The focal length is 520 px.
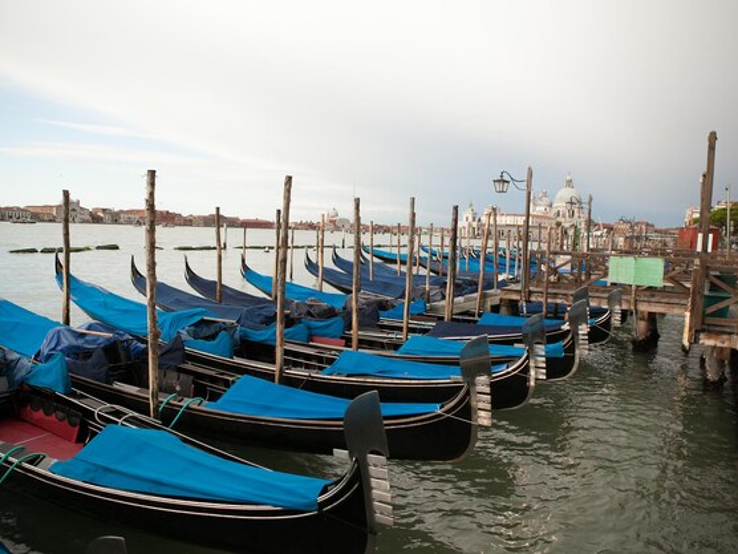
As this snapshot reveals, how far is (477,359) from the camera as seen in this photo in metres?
4.36

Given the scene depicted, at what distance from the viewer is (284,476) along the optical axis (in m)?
3.27

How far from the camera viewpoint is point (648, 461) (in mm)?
5544

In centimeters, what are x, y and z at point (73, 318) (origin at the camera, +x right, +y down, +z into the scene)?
(-804, 112, 1424)

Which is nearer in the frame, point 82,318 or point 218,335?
point 218,335

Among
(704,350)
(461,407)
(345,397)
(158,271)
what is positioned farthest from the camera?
(158,271)

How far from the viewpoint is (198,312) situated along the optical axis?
7.47 metres

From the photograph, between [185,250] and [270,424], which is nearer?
[270,424]

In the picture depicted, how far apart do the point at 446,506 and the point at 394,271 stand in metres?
16.6

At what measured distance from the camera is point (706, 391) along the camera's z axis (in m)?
7.94

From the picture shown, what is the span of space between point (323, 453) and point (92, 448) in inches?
74.4

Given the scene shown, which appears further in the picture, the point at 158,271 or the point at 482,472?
the point at 158,271

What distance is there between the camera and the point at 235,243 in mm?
75410

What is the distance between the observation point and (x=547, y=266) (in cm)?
1076

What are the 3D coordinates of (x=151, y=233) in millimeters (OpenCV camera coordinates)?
(-2050, -413, 4940)

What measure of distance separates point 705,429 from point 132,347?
6952mm

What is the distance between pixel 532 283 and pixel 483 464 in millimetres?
7430

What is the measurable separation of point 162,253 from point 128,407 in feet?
145

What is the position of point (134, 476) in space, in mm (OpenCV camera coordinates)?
(-1522, 1294, 3398)

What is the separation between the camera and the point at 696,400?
756 centimetres

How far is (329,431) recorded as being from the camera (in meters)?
4.56

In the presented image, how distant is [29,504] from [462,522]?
11.6 feet

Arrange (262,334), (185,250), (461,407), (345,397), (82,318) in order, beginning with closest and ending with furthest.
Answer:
(461,407) → (345,397) → (262,334) → (82,318) → (185,250)
